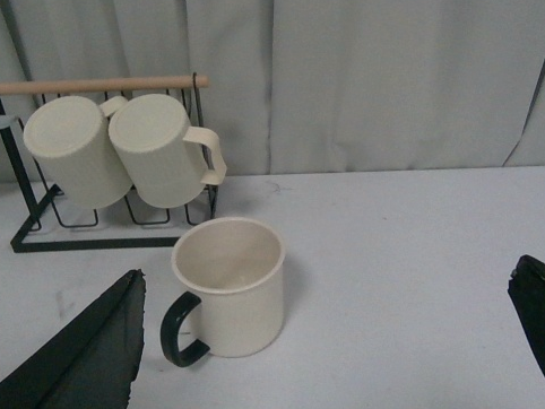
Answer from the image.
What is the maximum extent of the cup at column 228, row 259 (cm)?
11.8
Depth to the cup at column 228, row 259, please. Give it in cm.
43.6
